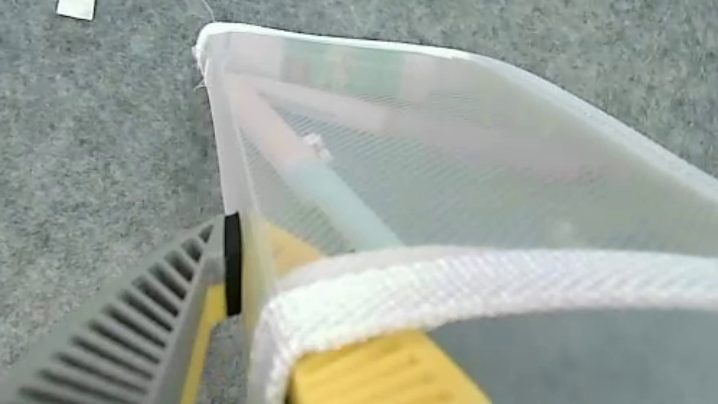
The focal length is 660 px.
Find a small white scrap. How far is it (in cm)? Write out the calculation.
Position in the image: (77, 2)
Edges: (58, 4), (94, 4)
Size in pixels = 94 - 58 = 36 px
Physical size ≈ 1.4 cm
Distance = focal length · physical size / size in pixels = 660 · 1.4 / 36 = 25.7 cm
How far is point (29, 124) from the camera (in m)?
0.266
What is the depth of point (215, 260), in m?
0.118
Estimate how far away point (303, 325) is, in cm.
9.2
